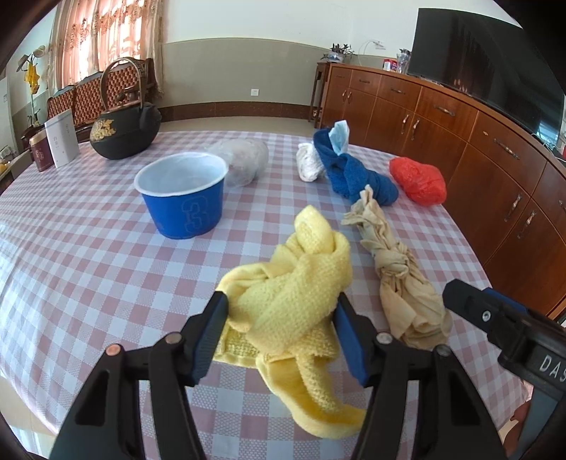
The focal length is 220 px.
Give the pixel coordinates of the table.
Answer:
[88,269]

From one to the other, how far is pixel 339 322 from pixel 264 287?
1.62 inches

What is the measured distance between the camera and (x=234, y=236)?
188 mm

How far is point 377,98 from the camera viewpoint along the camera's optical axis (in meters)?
1.09

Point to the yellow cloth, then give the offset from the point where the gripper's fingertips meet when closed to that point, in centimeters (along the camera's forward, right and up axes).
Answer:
[294, 283], offset (-3.0, 0.9, 1.5)

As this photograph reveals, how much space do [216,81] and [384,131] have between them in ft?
6.08

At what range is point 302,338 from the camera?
0.318ft

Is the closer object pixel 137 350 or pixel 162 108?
pixel 137 350

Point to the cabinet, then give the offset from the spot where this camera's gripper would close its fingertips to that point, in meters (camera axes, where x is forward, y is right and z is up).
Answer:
(442,120), offset (0.554, 0.800, 0.613)

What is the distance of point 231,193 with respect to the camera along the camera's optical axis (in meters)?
0.23

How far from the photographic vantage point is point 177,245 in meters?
0.17

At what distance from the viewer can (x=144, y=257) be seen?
0.524 ft

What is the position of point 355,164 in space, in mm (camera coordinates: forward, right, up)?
(201, 81, 79)

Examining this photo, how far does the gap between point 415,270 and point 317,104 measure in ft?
8.14

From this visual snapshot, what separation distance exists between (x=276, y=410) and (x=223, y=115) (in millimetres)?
2641

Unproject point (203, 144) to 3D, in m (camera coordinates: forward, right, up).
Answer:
(0.343, -0.130, 0.171)

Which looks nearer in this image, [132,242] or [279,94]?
[132,242]

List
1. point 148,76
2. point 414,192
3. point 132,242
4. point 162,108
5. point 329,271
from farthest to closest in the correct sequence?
1. point 162,108
2. point 148,76
3. point 414,192
4. point 132,242
5. point 329,271

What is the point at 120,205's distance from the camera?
8.14 inches

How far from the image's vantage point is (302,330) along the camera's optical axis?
0.10 meters
